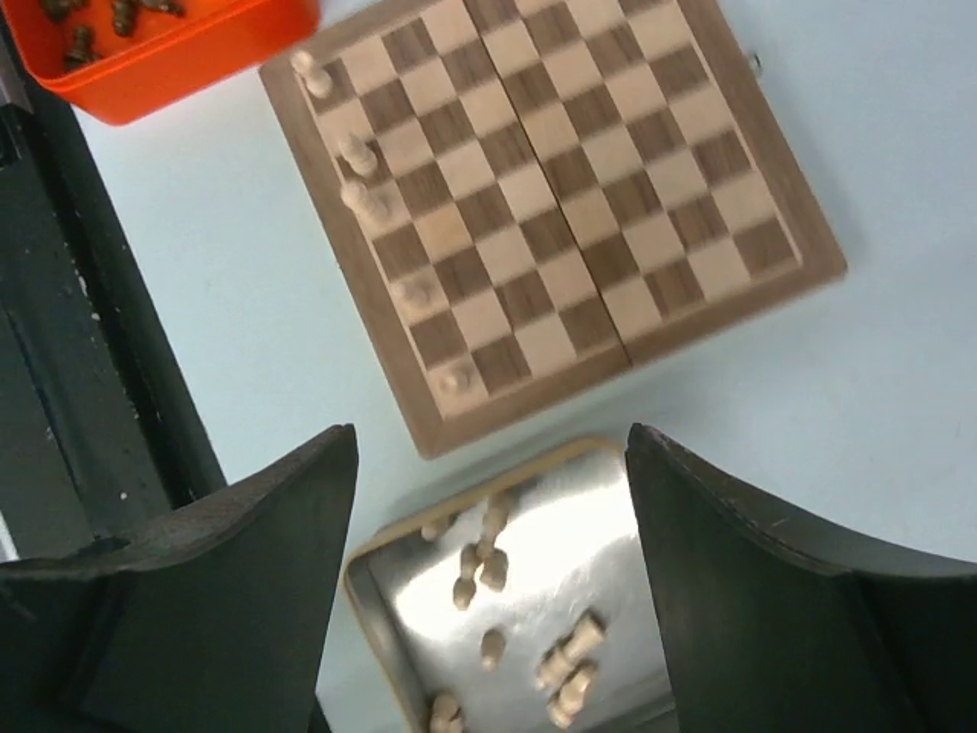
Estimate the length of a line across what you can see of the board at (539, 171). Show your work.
Real span: about 28.4 cm
Opposite edges: (338, 261), (751, 77)
Span in the image = sqrt((751 - 338)^2 + (261 - 77)^2) = 452 px
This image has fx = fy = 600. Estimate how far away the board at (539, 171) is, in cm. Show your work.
Depth = focal length * real span / span in the image = 600 * 28.4 / 452 = 37.7 cm
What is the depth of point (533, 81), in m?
0.38
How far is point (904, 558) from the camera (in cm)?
7.0
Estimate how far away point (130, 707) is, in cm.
6.3
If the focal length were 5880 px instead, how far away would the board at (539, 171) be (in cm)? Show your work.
Depth = focal length * real span / span in the image = 5880 * 28.4 / 452 = 369.5 cm
